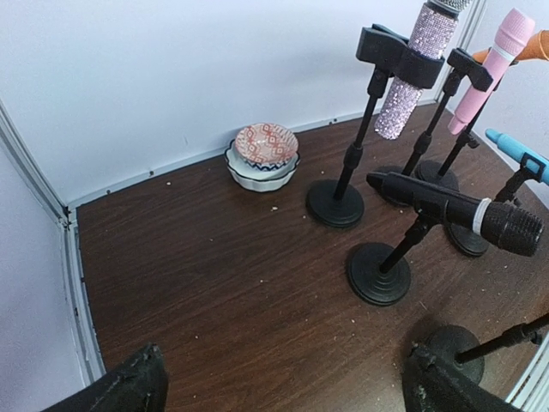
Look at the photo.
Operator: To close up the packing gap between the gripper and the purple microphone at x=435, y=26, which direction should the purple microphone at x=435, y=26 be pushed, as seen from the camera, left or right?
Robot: Left.
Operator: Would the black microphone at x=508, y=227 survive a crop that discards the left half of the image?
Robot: Yes.
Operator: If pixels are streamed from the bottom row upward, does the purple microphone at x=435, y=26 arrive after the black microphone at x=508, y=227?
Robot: Yes.
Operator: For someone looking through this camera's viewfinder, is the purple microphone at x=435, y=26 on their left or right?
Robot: Right.
